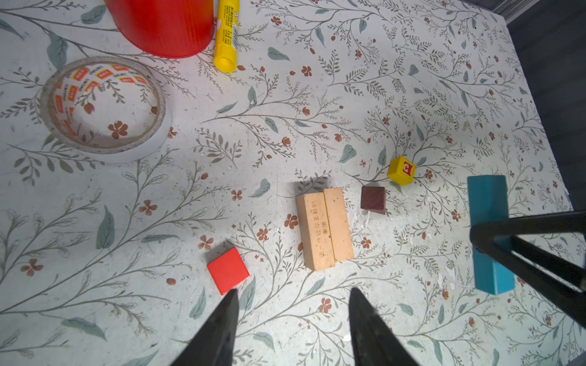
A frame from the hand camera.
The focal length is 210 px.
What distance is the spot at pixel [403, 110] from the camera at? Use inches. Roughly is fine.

14

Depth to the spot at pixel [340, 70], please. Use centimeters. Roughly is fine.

32

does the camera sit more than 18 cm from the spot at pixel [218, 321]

No.

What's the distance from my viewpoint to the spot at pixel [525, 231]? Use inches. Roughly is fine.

6

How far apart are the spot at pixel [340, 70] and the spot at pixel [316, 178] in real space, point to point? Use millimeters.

171

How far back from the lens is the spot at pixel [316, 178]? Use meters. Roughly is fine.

0.26

